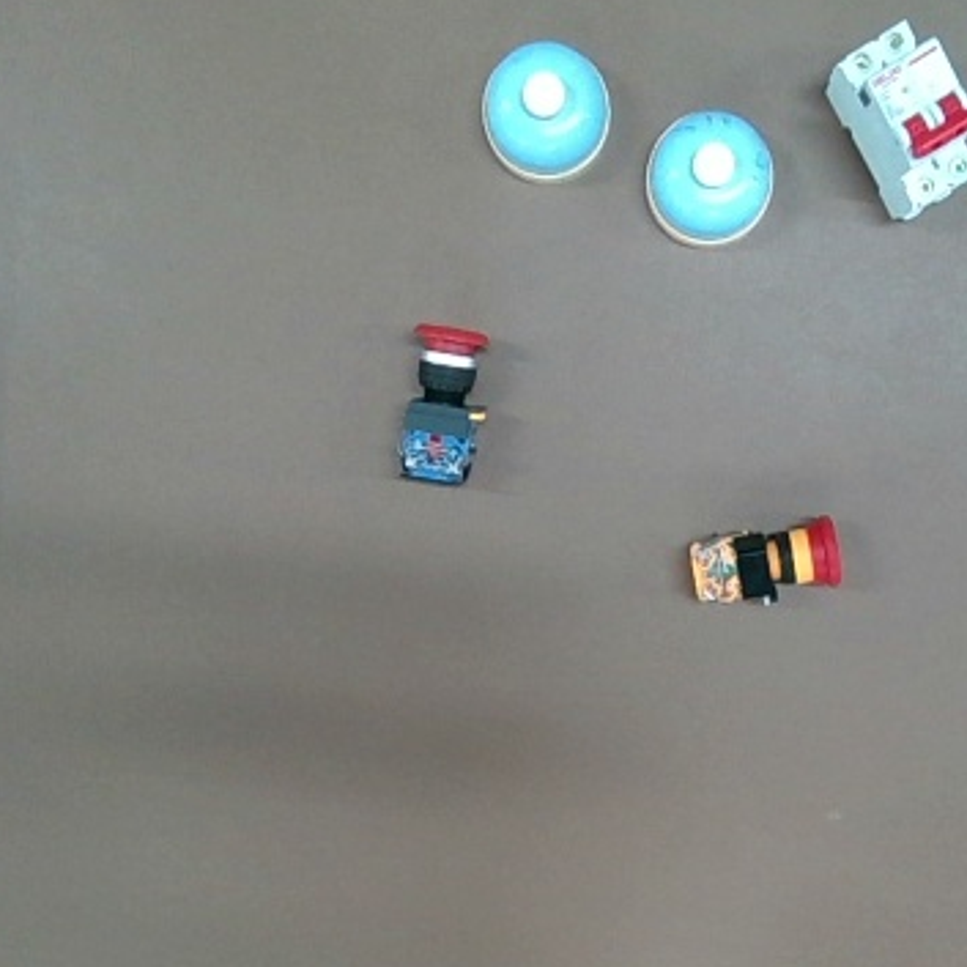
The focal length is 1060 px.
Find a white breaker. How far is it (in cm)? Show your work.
Pixel: (905, 108)
Edges: (869, 42), (948, 192)
Apparent size = sqrt((948 - 869)^2 + (192 - 42)^2) = 170 px
Real size ≈ 7.8 cm
Depth = focal length * real size / apparent size = 1060 * 7.8 / 170 = 48.6 cm
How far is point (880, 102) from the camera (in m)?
0.475
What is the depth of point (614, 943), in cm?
62.5
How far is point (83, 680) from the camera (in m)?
0.597
